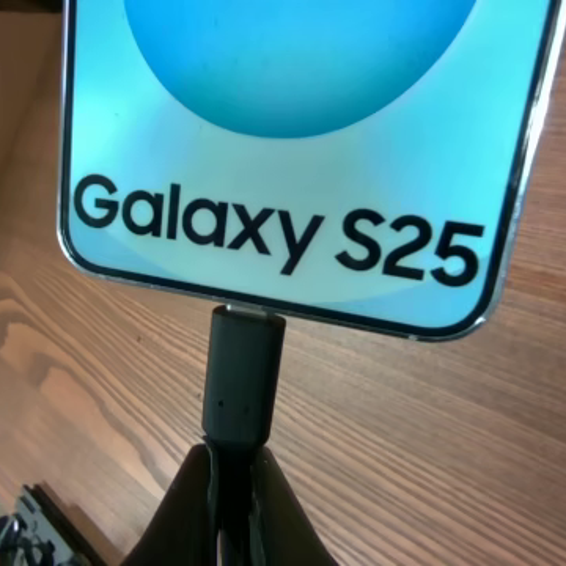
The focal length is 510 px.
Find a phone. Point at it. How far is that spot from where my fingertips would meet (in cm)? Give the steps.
Where the fingertips would meet: at (231, 468), depth ~ 9.5 cm
Phone: at (302, 134), depth ~ 6.8 cm
Forward = object depth - fingertip depth = 6.8 - 9.5 = -2.7 cm
Right of the fingertips ~ 1.0 cm
Down from the fingertips ~ -5.4 cm
Total distance = sqrt(forward**2 + right**2 + down**2) = sqrt((-2.7)**2 + 1.0**2 + (-5.4)**2) = 6.1 cm
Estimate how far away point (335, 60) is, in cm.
6.5
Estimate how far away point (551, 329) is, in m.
0.299
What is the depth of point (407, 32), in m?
0.063
